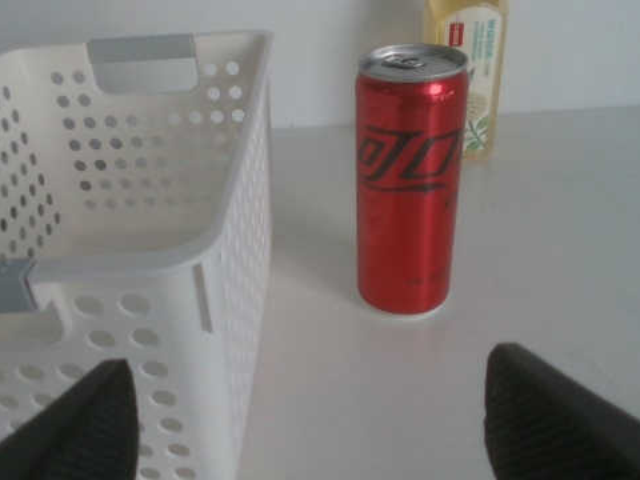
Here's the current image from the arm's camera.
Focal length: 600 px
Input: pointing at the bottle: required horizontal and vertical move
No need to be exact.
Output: For a straight-on approach to the bottle, shift the end effector 5 in to the right and 2 in up.
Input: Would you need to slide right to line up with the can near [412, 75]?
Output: yes
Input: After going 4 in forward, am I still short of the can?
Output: yes
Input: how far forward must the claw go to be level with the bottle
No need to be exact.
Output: The approach depth from the fingertips to the bottle is about 15 in.
